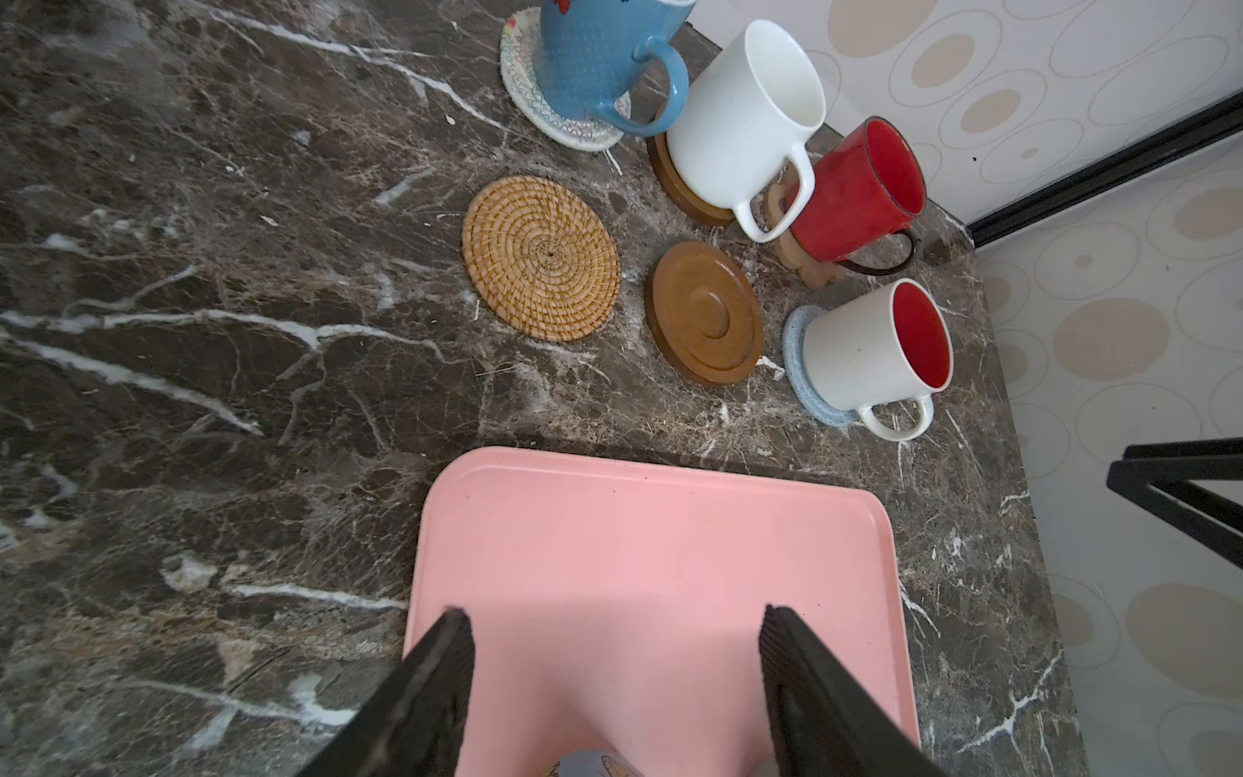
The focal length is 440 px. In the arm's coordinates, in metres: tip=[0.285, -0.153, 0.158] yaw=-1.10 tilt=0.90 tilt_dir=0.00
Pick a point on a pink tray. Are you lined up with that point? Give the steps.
Pink tray: at (615, 570)
Where the gripper would land if it went straight down: (463, 583)
Offset right in the picture ~ 0.087 m
Offset up in the picture ~ 0.003 m
Picture right, in the arm's axes = (cos(yaw), sin(yaw)) = (cos(-1.10), sin(-1.10)) = (0.454, -0.891)
Picture up, in the arm's axes = (-sin(yaw), cos(yaw)) = (0.891, 0.454)
Move = offset right * picture right + offset up * picture up = 0.087 * (0.454, -0.891) + 0.003 * (0.891, 0.454) = (0.042, -0.076) m
Goal = tip + move = (0.285, -0.153) + (0.042, -0.076) = (0.327, -0.229) m
Distance to move = sqrt(0.042**2 + (-0.076)**2) = 0.087 m
Lined up (within 0.02 m)? 0.087 >= 0.02, so no
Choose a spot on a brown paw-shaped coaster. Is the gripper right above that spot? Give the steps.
Brown paw-shaped coaster: at (817, 273)
Where the gripper would land if it went straight down: (463, 583)
Offset right in the picture ~ 0.314 m
Offset up in the picture ~ 0.253 m
Picture right, in the arm's axes = (cos(yaw), sin(yaw)) = (cos(-1.10), sin(-1.10)) = (0.454, -0.891)
Picture up, in the arm's axes = (-sin(yaw), cos(yaw)) = (0.891, 0.454)
Move = offset right * picture right + offset up * picture up = 0.314 * (0.454, -0.891) + 0.253 * (0.891, 0.454) = (0.368, -0.165) m
Goal = tip + move = (0.285, -0.153) + (0.368, -0.165) = (0.653, -0.318) m
Distance to move = sqrt(0.368**2 + (-0.165)**2) = 0.403 m
Lined up (within 0.02 m)? 0.403 >= 0.02, so no
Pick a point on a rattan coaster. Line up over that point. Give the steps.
Rattan coaster: at (537, 244)
Where the gripper would land if it went straight down: (463, 583)
Offset right in the picture ~ 0.027 m
Offset up in the picture ~ 0.189 m
Picture right, in the arm's axes = (cos(yaw), sin(yaw)) = (cos(-1.10), sin(-1.10)) = (0.454, -0.891)
Picture up, in the arm's axes = (-sin(yaw), cos(yaw)) = (0.891, 0.454)
Move = offset right * picture right + offset up * picture up = 0.027 * (0.454, -0.891) + 0.189 * (0.891, 0.454) = (0.181, 0.062) m
Goal = tip + move = (0.285, -0.153) + (0.181, 0.062) = (0.466, -0.091) m
Distance to move = sqrt(0.181**2 + 0.062**2) = 0.191 m
Already lined up (within 0.02 m)? 0.191 >= 0.02, so no
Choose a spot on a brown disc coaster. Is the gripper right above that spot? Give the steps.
Brown disc coaster: at (705, 322)
Where the gripper would land if it went straight down: (463, 583)
Offset right in the picture ~ 0.163 m
Offset up in the picture ~ 0.168 m
Picture right, in the arm's axes = (cos(yaw), sin(yaw)) = (cos(-1.10), sin(-1.10)) = (0.454, -0.891)
Picture up, in the arm's axes = (-sin(yaw), cos(yaw)) = (0.891, 0.454)
Move = offset right * picture right + offset up * picture up = 0.163 * (0.454, -0.891) + 0.168 * (0.891, 0.454) = (0.224, -0.069) m
Goal = tip + move = (0.285, -0.153) + (0.224, -0.069) = (0.509, -0.222) m
Distance to move = sqrt(0.224**2 + (-0.069)**2) = 0.234 m
Lined up (within 0.02 m)? 0.234 >= 0.02, so no
